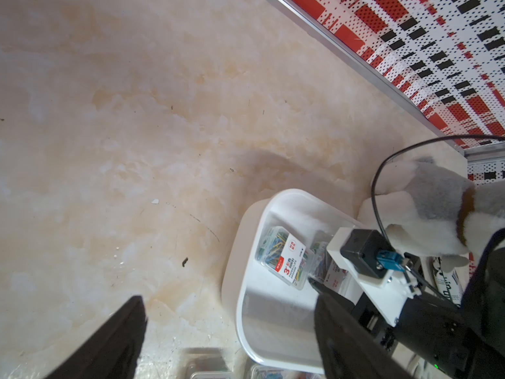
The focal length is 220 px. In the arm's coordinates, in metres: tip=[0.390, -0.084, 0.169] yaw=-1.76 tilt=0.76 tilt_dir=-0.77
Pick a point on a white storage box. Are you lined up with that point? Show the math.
White storage box: pixel (269, 309)
Going straight down, the gripper lands at: (160, 253)
Error right in the picture ≈ 0.137 m
Error up in the picture ≈ -0.074 m
Picture right, in the arm's axes = (cos(yaw), sin(yaw)) = (cos(-1.76), sin(-1.76)) = (-0.188, -0.982)
Picture up, in the arm's axes = (-sin(yaw), cos(yaw)) = (0.982, -0.188)
Move = error right * picture right + error up * picture up = 0.137 * (-0.188, -0.982) + (-0.074) * (0.982, -0.188) = (-0.098, -0.121) m
Target = tip + move = (0.390, -0.084) + (-0.098, -0.121) = (0.292, -0.205) m
Length of the move = sqrt((-0.098)^2 + (-0.121)^2) = 0.156 m
Lined up (within 0.02 m)? 0.156 >= 0.02, so no
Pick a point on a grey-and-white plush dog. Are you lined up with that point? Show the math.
Grey-and-white plush dog: pixel (449, 215)
Going straight down, the gripper lands at: (160, 253)
Error right in the picture ≈ 0.361 m
Error up in the picture ≈ 0.035 m
Picture right, in the arm's axes = (cos(yaw), sin(yaw)) = (cos(-1.76), sin(-1.76)) = (-0.188, -0.982)
Picture up, in the arm's axes = (-sin(yaw), cos(yaw)) = (0.982, -0.188)
Move = error right * picture right + error up * picture up = 0.361 * (-0.188, -0.982) + 0.035 * (0.982, -0.188) = (-0.033, -0.361) m
Target = tip + move = (0.390, -0.084) + (-0.033, -0.361) = (0.357, -0.445) m
Length of the move = sqrt((-0.033)^2 + (-0.361)^2) = 0.363 m
Lined up (within 0.02 m)? 0.363 >= 0.02, so no
